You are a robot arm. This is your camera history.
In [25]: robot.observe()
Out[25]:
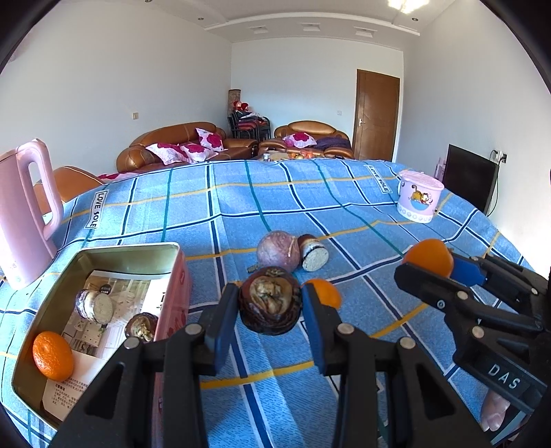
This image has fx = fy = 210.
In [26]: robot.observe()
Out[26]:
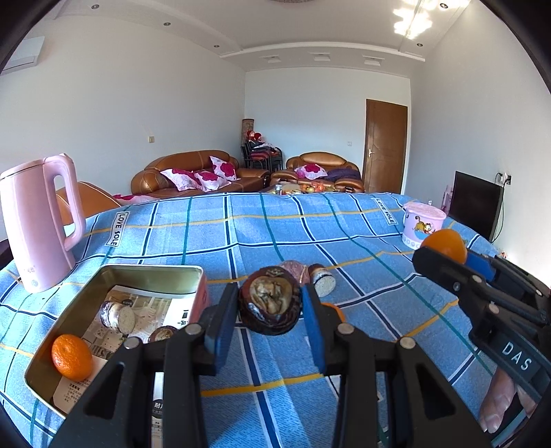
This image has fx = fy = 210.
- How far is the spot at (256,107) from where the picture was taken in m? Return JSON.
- {"answer_m": 3.982}
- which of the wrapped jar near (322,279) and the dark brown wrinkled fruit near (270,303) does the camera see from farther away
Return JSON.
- {"answer": "wrapped jar"}
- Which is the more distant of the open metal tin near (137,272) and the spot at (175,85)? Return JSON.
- {"answer": "spot at (175,85)"}
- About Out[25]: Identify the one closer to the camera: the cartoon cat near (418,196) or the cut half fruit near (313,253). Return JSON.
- {"answer": "cut half fruit"}
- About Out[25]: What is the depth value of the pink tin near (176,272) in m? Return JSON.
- {"answer_m": 0.167}
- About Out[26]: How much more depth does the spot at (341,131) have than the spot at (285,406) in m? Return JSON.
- {"answer_m": 3.532}
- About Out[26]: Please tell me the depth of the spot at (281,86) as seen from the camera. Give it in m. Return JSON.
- {"answer_m": 3.642}
